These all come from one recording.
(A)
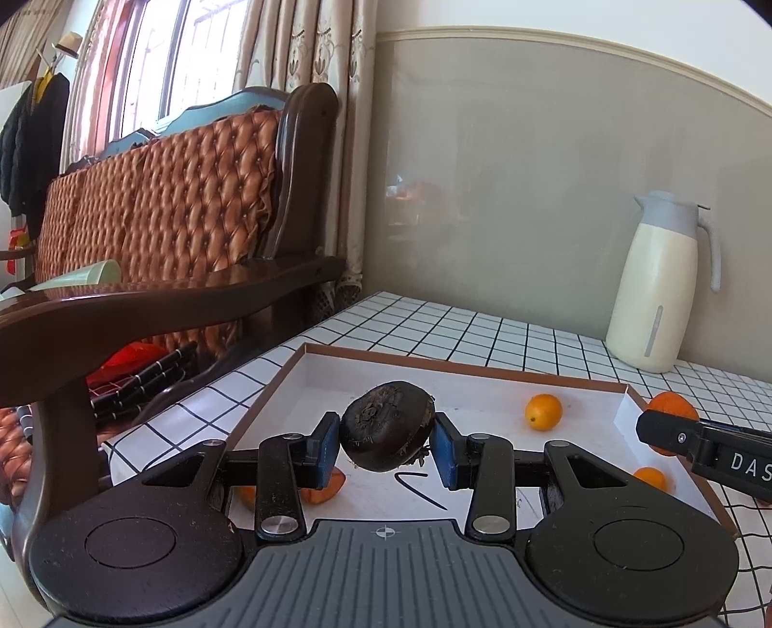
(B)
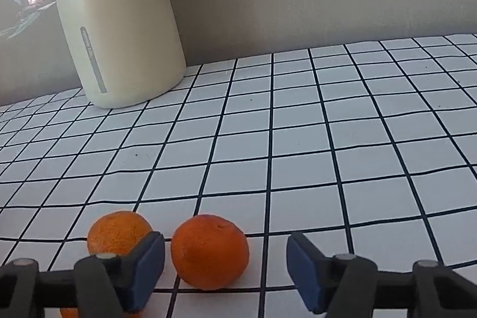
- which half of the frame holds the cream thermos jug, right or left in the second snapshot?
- Left.
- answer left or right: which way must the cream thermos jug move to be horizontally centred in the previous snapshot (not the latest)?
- Left.
